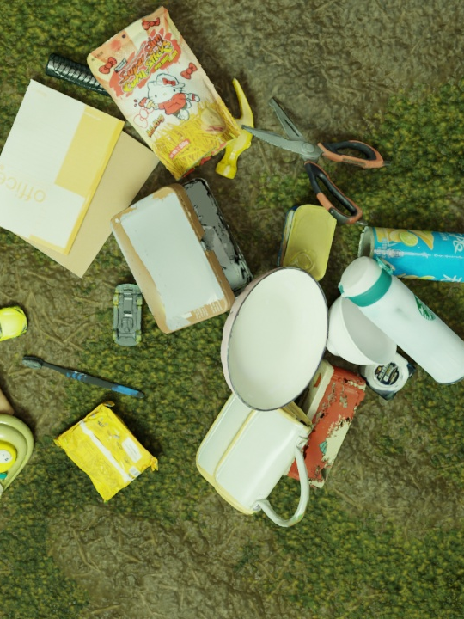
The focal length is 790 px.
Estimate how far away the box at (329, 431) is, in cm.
111.9
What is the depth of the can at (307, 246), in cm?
108.5
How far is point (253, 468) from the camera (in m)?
1.05
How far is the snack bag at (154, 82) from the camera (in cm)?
104.9
